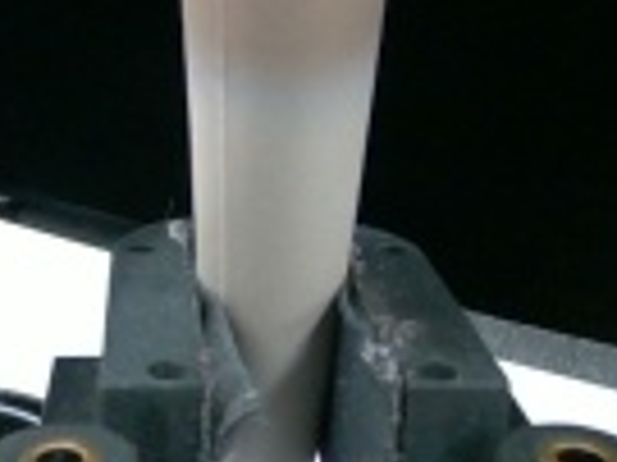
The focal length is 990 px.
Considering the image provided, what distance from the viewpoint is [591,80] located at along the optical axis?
1.001 metres

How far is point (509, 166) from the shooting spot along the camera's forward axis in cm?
108.1

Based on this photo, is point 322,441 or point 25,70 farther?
point 25,70

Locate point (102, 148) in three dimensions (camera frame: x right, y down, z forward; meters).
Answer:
(-0.268, -0.106, 1.263)

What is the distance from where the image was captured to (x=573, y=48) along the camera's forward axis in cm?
98.9

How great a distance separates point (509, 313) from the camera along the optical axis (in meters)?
1.190

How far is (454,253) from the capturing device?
1168mm

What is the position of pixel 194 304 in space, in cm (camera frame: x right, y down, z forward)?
(-1.1, 0.7, 9.2)

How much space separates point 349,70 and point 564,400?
391 millimetres

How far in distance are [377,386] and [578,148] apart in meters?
1.000

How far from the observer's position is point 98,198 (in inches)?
51.88

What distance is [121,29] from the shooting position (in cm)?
114.8

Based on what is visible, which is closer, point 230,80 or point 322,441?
point 230,80

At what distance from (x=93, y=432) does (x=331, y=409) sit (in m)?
0.035

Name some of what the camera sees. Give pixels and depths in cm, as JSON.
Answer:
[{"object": "pale handle", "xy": [262, 372], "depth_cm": 9.9}]

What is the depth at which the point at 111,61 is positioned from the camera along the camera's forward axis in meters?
1.179

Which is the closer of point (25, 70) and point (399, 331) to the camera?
point (399, 331)
